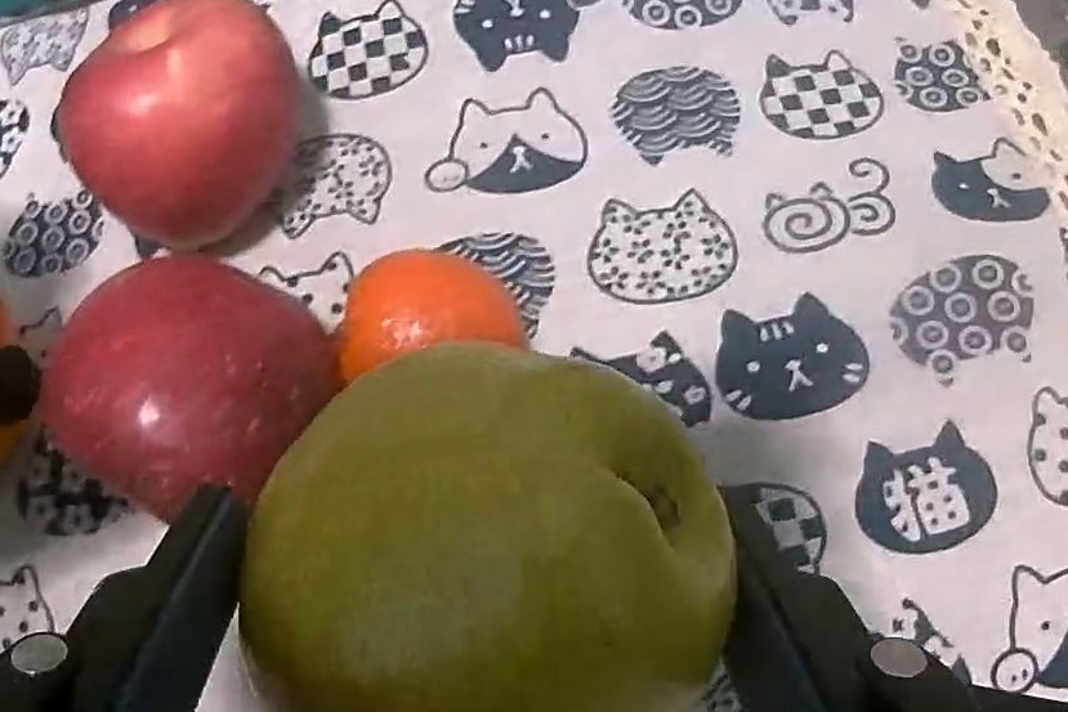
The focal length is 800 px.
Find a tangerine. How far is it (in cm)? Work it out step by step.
Location: (419, 298)
Edges: (343, 323), (506, 289)
Apparent size = √((506 - 343)² + (323 - 289)²) = 167 px
True size ≈ 3.8 cm
Distance = focal length · true size / apparent size = 800 · 3.8 / 167 = 18.2 cm
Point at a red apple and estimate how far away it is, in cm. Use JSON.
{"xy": [182, 117], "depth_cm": 18.8}
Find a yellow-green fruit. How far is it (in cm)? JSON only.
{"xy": [490, 571], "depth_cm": 7.4}
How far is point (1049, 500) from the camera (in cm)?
15.7
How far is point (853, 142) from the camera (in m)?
0.220
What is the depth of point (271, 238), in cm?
23.7
